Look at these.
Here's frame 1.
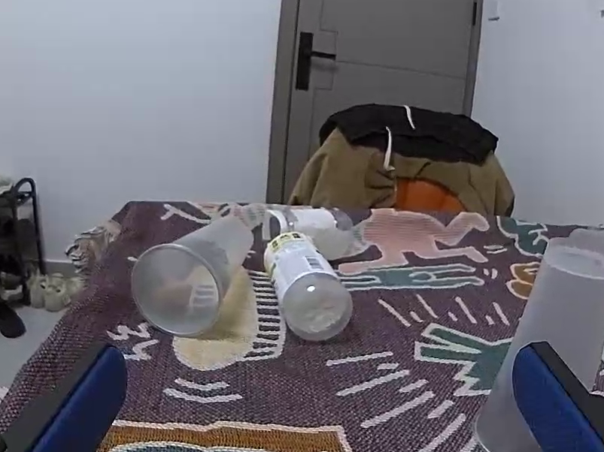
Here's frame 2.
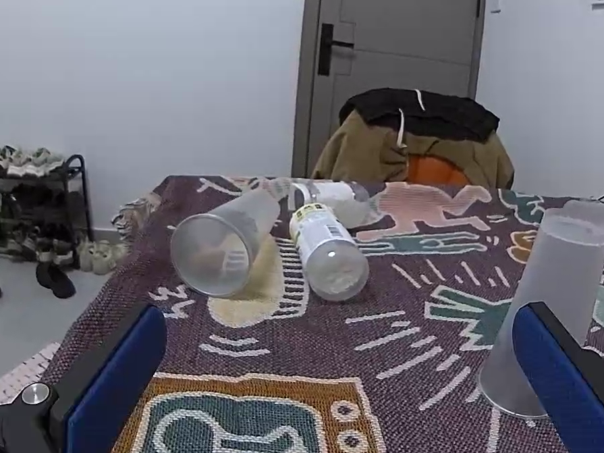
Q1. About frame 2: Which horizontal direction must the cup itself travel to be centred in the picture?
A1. right

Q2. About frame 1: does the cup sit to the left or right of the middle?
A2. left

